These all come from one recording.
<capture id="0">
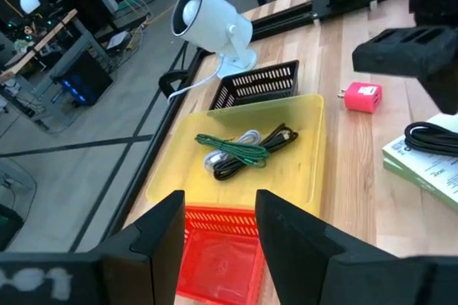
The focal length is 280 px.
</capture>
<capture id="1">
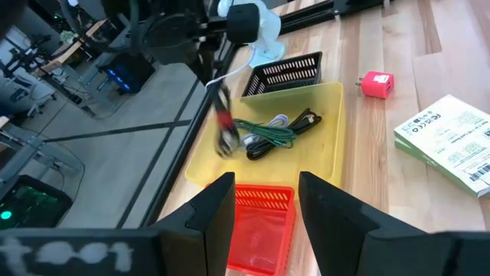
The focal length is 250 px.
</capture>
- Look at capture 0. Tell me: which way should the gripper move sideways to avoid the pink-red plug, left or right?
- Left
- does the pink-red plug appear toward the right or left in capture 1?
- Right
